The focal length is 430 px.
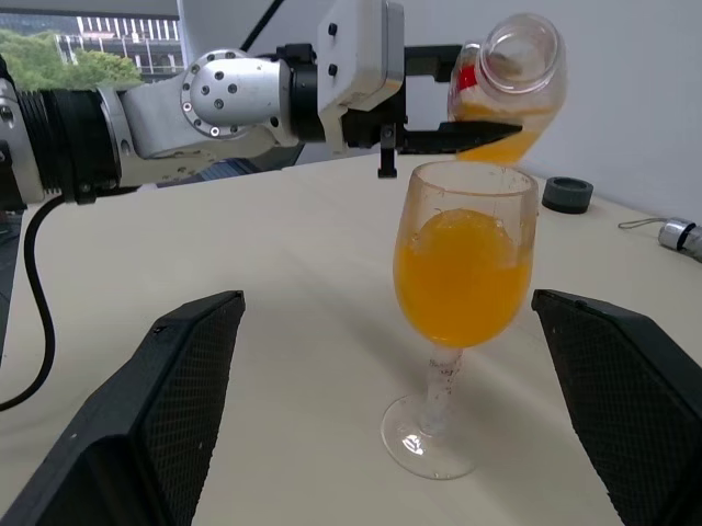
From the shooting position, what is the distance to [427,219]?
0.192m

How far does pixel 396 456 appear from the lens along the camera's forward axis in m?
0.274

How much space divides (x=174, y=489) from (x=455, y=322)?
15.5cm

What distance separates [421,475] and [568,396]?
0.201m

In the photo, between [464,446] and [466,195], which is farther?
[464,446]

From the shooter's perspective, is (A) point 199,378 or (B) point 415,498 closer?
(A) point 199,378

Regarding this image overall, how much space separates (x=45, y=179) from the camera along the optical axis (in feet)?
0.799

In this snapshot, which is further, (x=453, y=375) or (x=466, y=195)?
(x=453, y=375)

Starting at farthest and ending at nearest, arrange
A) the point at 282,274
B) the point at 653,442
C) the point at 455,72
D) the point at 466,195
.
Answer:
the point at 282,274 → the point at 455,72 → the point at 466,195 → the point at 653,442

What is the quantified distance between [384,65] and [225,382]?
0.167m

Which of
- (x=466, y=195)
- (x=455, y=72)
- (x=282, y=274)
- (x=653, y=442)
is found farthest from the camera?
(x=282, y=274)

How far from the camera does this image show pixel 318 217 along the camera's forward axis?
60.4 centimetres

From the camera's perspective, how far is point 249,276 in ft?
1.504

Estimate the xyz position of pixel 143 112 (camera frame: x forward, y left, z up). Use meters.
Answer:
(0.261, 0.124, 0.092)

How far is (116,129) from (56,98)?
3.4cm

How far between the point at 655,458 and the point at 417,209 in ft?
0.469

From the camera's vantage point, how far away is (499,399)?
31.7cm

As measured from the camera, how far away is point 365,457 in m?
0.273

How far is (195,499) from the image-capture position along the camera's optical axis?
0.239 feet

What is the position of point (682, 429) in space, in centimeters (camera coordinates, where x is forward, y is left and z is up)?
(6.1, -4.8, -2.4)

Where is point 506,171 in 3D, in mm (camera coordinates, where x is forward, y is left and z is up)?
(213, -79, 45)

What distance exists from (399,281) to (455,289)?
0.101ft

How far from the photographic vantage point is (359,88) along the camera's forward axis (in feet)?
0.680
